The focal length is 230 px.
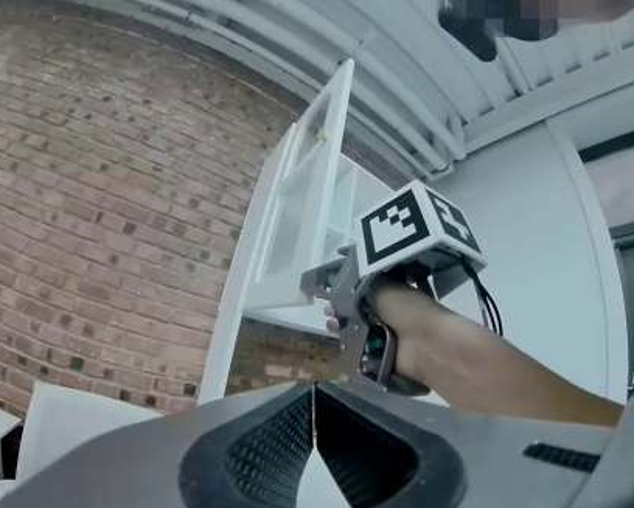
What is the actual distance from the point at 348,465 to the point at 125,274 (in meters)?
0.841

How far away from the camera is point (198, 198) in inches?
32.59

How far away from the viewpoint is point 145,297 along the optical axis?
652mm

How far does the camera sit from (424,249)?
0.147m

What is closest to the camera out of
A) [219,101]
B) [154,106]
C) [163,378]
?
[163,378]

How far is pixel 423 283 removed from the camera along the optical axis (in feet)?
0.650

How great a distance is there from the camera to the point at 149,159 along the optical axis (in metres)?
0.746

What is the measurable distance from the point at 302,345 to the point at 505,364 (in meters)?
0.894

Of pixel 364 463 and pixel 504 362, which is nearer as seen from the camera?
pixel 364 463

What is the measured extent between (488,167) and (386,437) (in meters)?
2.010

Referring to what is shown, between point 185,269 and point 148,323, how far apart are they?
221 millimetres

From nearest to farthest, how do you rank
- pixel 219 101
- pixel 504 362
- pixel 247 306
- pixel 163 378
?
1. pixel 504 362
2. pixel 247 306
3. pixel 163 378
4. pixel 219 101

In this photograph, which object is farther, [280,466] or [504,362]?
[504,362]

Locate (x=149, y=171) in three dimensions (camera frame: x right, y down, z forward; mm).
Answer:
(-614, -314, 739)

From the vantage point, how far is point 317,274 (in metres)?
0.247

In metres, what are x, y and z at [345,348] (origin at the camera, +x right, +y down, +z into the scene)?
(0.025, 0.080, 0.189)

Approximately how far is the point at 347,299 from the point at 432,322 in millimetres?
65

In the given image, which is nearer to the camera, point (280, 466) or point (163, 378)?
point (280, 466)

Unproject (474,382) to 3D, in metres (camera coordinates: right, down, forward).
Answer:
(0.103, 0.083, 0.123)

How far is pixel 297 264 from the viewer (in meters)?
0.333

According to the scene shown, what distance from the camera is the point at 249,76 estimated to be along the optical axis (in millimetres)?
1120

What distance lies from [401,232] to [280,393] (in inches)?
5.12

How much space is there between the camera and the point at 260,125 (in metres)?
1.078
